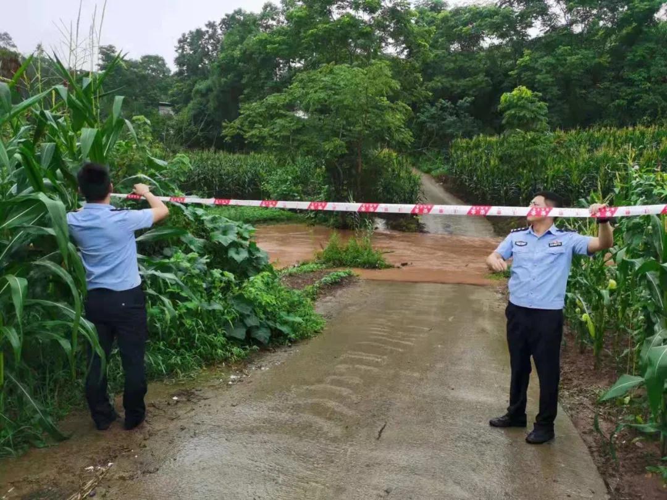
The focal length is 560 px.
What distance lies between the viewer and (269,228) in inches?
670

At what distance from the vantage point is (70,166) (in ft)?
11.9

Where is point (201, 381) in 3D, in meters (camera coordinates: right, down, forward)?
(-1.01, 1.01, 4.31)

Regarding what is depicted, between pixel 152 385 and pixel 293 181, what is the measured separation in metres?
17.4

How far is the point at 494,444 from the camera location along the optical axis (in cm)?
341

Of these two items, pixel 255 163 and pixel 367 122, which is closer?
pixel 367 122

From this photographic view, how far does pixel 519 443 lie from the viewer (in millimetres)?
3445

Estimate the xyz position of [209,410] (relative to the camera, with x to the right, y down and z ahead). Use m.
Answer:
(-0.83, 1.08, 3.78)

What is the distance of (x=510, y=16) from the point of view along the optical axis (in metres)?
29.7

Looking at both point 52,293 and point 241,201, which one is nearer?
point 52,293

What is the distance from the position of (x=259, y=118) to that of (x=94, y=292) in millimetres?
17870

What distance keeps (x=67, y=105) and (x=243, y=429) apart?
92.4 inches

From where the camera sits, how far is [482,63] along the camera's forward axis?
1220 inches

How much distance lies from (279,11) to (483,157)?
835 inches

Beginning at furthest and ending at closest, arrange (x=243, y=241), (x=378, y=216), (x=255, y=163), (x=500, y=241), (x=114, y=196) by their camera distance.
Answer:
1. (x=255, y=163)
2. (x=378, y=216)
3. (x=500, y=241)
4. (x=243, y=241)
5. (x=114, y=196)

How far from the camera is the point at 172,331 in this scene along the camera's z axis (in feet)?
14.9

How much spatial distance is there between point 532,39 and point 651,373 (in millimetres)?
31502

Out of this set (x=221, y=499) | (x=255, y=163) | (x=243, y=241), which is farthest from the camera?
(x=255, y=163)

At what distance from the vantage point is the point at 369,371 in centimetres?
459

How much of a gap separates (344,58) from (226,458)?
62.2 feet

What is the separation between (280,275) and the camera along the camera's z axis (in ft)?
27.6

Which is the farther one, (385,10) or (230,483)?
(385,10)

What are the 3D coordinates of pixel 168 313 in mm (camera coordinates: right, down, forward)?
(-1148, 440, 3926)
